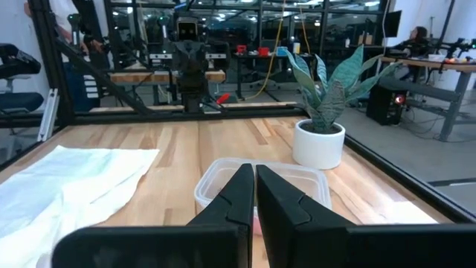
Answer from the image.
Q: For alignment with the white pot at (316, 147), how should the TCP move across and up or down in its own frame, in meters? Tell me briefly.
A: The gripper should go 0.147 meters right and 0.139 meters down.
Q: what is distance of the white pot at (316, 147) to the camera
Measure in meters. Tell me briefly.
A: It's 0.481 meters away.
